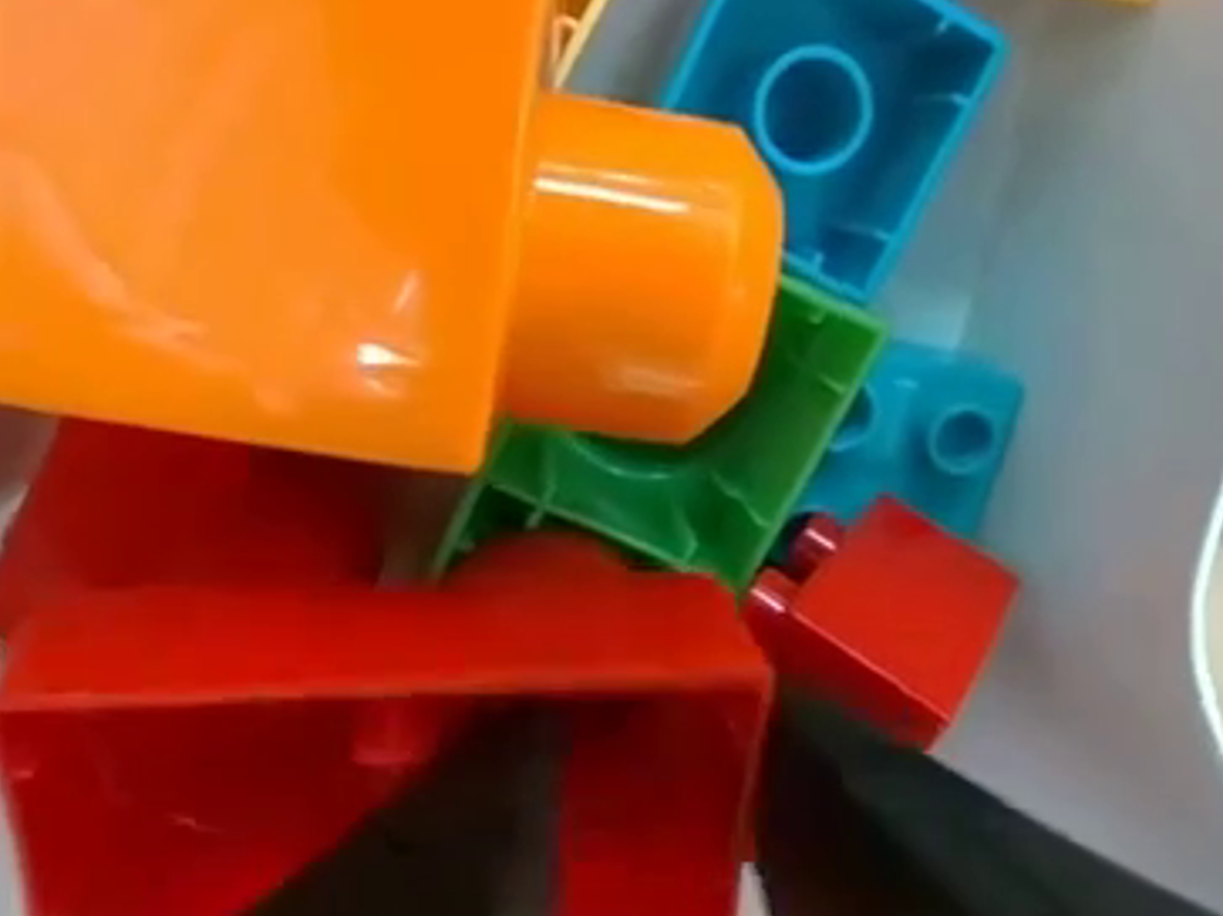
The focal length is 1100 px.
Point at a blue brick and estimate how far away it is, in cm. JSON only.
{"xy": [837, 58], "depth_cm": 12.1}
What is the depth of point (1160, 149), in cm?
11.7
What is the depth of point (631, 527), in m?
0.121
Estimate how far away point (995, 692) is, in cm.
12.9
